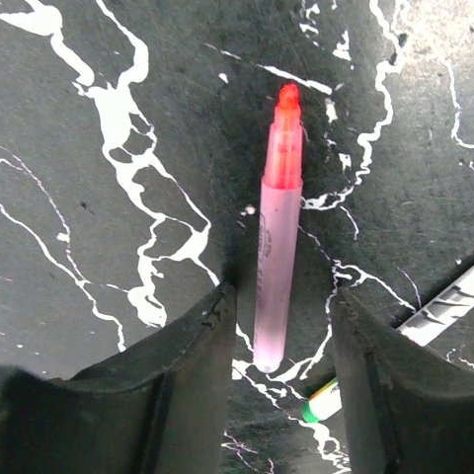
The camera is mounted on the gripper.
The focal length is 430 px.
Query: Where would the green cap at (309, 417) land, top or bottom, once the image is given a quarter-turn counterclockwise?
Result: top
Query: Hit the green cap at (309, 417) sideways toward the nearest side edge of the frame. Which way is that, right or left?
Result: right
